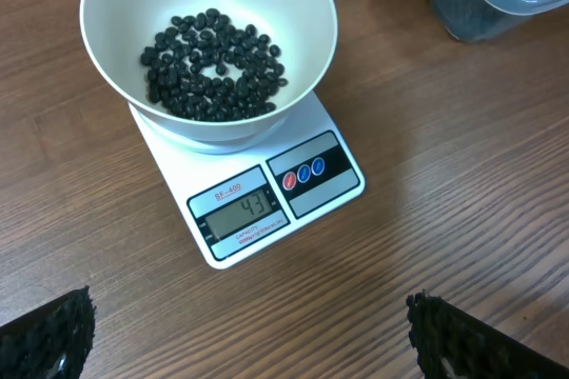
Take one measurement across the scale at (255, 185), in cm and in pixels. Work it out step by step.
Real size ≈ 15.1 cm
Opposite edges: (170, 191), (327, 112)
Apparent size = √((327 - 170)² + (191 - 112)²) = 176 px
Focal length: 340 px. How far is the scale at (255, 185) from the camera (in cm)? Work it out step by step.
Depth = focal length × real size / apparent size = 340 × 15.1 / 176 = 29.2 cm
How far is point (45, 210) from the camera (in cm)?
27.6
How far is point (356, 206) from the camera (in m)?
0.308
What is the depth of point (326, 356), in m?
0.271
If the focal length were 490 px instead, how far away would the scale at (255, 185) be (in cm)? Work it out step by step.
Depth = focal length × real size / apparent size = 490 × 15.1 / 176 = 42.0 cm
